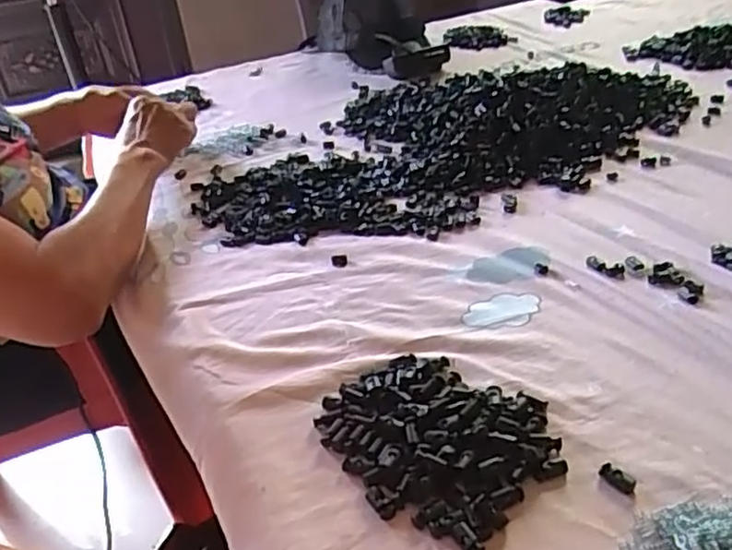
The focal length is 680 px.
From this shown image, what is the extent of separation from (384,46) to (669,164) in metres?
0.494

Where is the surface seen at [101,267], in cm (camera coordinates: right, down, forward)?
(-23.5, -0.7, 60.5)

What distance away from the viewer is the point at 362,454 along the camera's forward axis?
0.431m

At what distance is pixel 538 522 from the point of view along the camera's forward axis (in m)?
0.385

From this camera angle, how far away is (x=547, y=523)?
1.261ft

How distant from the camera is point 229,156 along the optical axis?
85.8 cm

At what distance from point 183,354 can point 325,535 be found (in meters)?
0.222

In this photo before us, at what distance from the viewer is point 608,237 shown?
61.5 cm

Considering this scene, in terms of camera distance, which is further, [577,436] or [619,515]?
[577,436]

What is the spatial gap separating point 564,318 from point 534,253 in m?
0.091

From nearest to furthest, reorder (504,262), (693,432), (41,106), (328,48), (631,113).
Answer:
(693,432), (504,262), (631,113), (41,106), (328,48)

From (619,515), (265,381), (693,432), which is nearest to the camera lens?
(619,515)

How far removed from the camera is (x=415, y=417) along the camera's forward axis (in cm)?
44.0

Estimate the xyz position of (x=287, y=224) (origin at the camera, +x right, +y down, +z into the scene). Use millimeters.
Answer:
(-79, -51, 684)

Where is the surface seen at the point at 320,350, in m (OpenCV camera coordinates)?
(-0.036, 0.059, 0.530)

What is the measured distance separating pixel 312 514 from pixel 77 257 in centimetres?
33.7

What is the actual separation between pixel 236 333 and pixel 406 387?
0.550 feet

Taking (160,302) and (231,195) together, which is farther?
(231,195)

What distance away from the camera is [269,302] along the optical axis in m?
0.592

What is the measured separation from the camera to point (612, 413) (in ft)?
1.466

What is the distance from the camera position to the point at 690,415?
0.437 metres

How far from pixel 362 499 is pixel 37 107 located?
0.742m

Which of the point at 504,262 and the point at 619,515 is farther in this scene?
the point at 504,262
